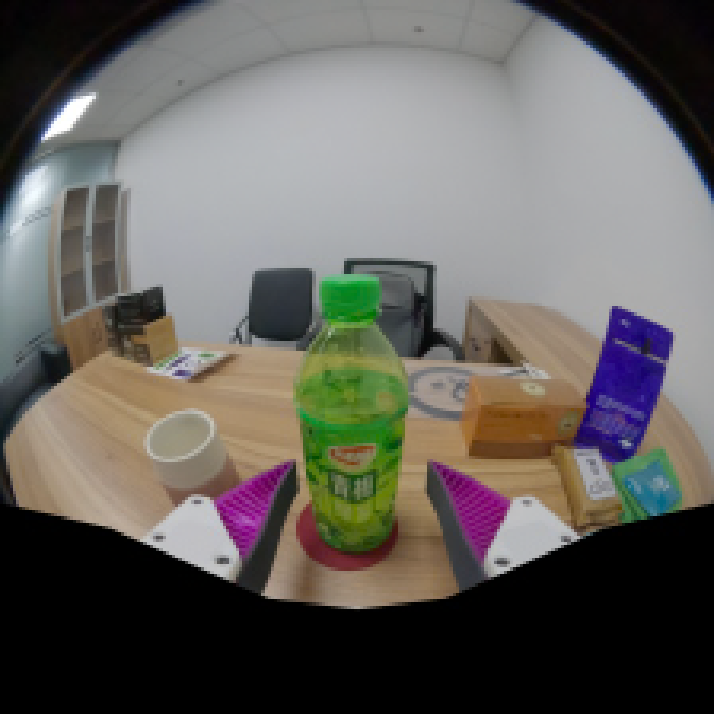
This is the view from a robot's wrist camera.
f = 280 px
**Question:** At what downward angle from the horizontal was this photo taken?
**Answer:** approximately 23°

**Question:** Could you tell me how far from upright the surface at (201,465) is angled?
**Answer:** approximately 7°

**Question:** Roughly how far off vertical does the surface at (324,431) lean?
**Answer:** approximately 3°

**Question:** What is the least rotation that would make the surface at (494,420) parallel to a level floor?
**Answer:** approximately 89°

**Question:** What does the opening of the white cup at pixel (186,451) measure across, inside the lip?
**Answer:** approximately 3 inches

